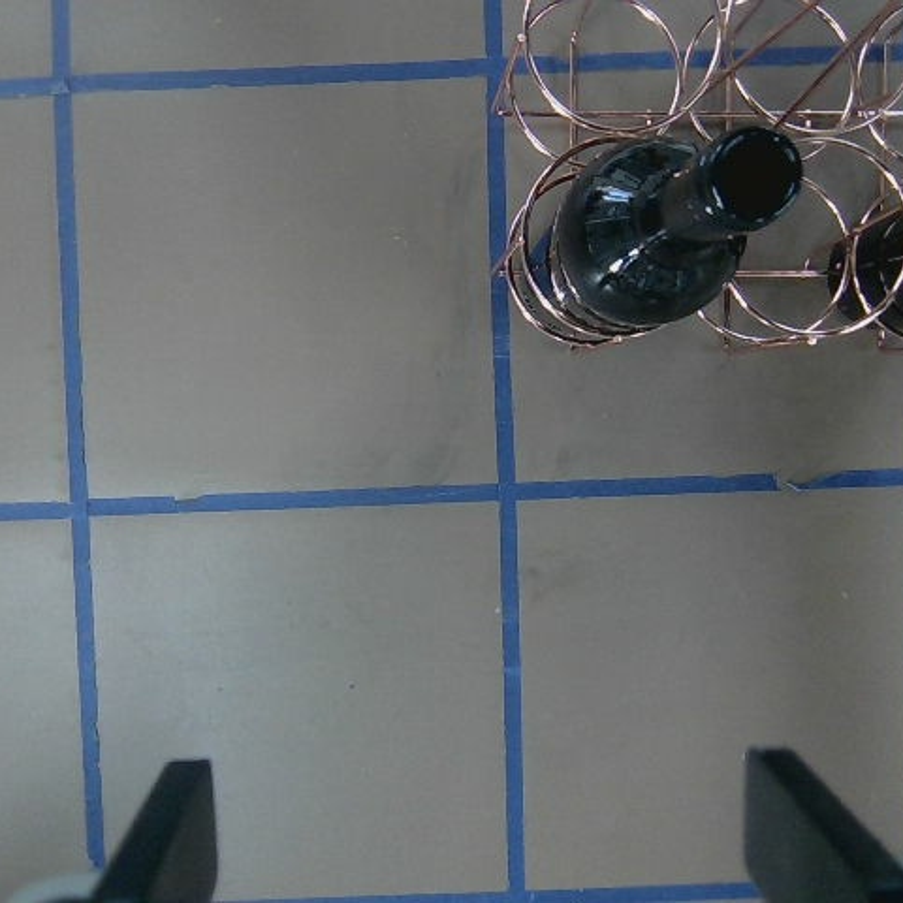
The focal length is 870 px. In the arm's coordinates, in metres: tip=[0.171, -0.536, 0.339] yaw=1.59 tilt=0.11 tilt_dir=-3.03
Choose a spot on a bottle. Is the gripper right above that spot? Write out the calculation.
Bottle: at (644, 243)
Where the gripper would land: (438, 561)
Offset right in the image ≈ 0.072 m
Offset up in the image ≈ 0.134 m
Image right, in the arm's axes = (cos(yaw), sin(yaw)) = (cos(1.59), sin(1.59)) = (-0.019, 1.000)
Image up, in the arm's axes = (-sin(yaw), cos(yaw)) = (-1.000, -0.019)
Move = offset right × image right + offset up × image up = 0.072 × (-0.019, 1.000) + 0.134 × (-1.000, -0.019) = (-0.135, 0.069) m
Target = tip + move = (0.171, -0.536) + (-0.135, 0.069) = (0.036, -0.467) m
Length of the move = √((-0.135)² + 0.069²) = 0.152 m
Lined up (within 0.02 m)? 0.152 ≥ 0.02, so no
